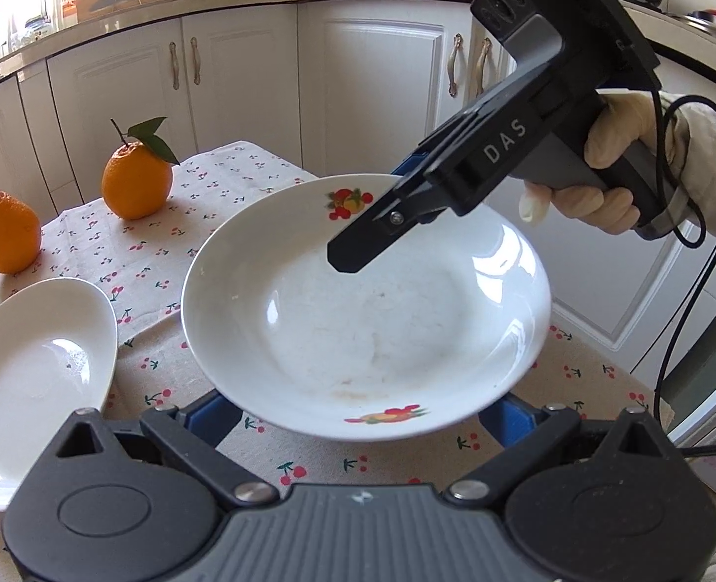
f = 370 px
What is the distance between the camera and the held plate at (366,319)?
177mm

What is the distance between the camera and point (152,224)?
331mm

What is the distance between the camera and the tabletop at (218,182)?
400mm

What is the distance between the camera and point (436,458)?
172mm

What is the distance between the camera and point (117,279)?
268mm

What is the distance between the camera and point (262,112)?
1046mm

